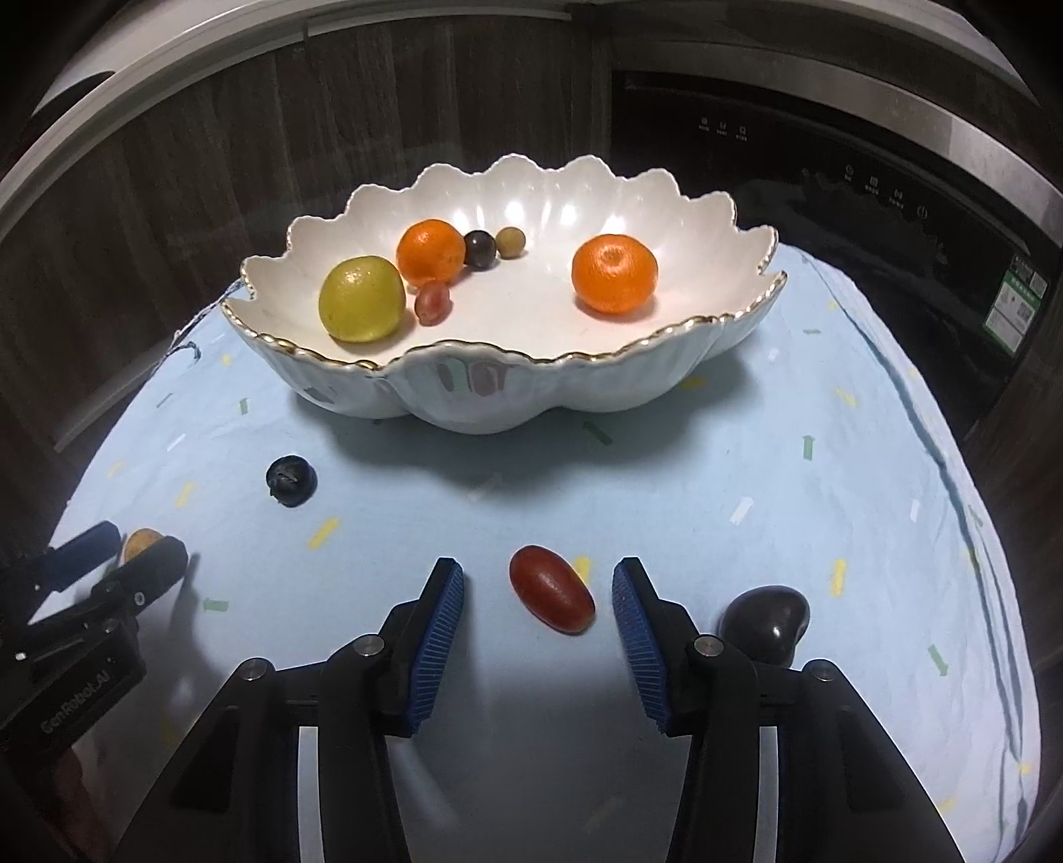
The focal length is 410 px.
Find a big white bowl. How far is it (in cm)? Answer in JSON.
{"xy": [532, 392], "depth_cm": 11.2}
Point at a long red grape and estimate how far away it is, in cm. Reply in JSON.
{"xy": [549, 589], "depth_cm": 11.3}
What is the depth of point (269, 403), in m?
0.187
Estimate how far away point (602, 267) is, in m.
0.192
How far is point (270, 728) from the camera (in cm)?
4.4
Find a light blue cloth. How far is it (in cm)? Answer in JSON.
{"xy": [764, 478], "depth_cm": 14.7}
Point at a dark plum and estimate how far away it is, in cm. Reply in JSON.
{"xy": [764, 621], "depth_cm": 9.5}
